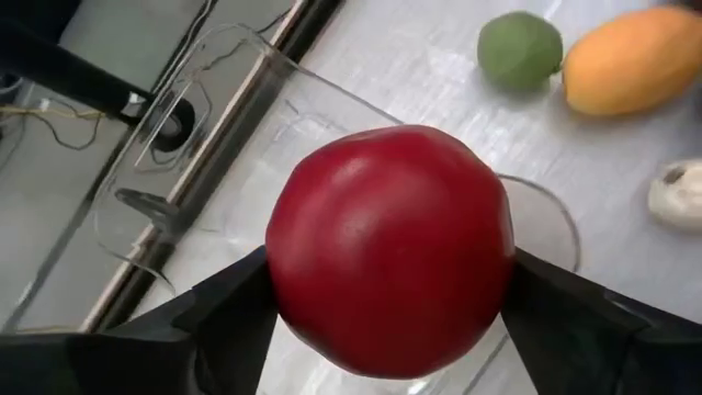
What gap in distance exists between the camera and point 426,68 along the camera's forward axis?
29.1 centimetres

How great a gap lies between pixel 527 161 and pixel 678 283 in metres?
0.114

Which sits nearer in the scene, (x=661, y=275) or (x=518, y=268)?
(x=518, y=268)

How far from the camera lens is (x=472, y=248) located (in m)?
0.077

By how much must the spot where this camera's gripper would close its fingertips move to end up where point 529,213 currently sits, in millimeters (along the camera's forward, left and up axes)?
(137, -112, 10)

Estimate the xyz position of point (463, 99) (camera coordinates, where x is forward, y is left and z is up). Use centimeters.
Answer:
(27.7, -8.5, 7.9)

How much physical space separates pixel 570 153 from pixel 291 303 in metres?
0.238

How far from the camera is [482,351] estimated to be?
0.788 feet

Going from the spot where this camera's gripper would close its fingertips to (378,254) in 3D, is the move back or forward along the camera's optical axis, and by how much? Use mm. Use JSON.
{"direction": "back", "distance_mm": 34}

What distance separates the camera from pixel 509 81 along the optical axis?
249mm

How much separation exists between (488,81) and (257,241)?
23.2 centimetres

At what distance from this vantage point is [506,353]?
9.26 inches

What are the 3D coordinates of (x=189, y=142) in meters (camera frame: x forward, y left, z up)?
(0.332, 0.155, 0.055)

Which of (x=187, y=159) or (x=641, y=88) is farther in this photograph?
(x=187, y=159)

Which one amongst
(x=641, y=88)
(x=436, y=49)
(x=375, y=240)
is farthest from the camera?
(x=436, y=49)

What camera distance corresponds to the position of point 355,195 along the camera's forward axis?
0.256 ft

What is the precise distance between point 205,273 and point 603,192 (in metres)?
0.324

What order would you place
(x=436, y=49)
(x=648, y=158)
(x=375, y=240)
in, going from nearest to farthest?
(x=375, y=240) < (x=648, y=158) < (x=436, y=49)

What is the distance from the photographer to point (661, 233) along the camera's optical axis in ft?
0.720

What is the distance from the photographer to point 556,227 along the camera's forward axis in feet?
0.785

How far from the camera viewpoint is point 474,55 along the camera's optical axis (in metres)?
0.280

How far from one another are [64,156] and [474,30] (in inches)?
75.48

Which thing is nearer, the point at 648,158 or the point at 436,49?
the point at 648,158

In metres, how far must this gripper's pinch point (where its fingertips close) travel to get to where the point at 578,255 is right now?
0.185

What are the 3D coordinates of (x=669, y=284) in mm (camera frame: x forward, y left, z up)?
(214, -191, -51)

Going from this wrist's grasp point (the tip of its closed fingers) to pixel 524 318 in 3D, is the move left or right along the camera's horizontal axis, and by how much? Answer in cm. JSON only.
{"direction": "right", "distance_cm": 3.2}

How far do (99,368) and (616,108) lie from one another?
0.267 m
